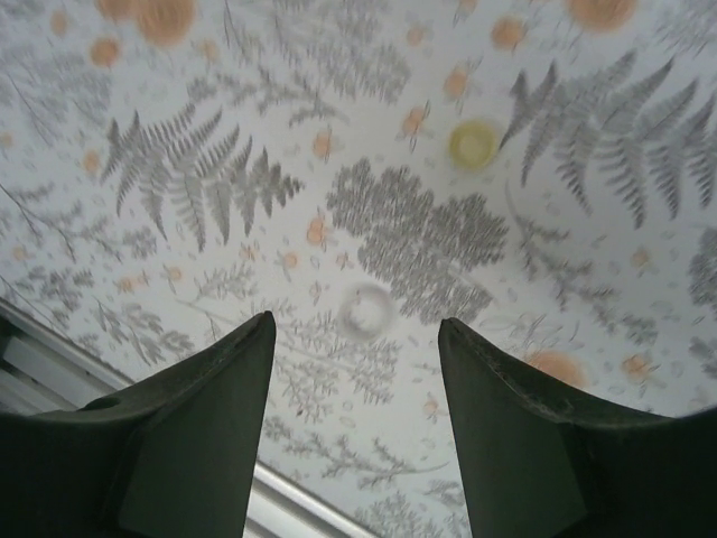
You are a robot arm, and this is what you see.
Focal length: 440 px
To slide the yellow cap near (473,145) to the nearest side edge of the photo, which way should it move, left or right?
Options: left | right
right
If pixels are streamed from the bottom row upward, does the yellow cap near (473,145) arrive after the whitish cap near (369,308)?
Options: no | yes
yes
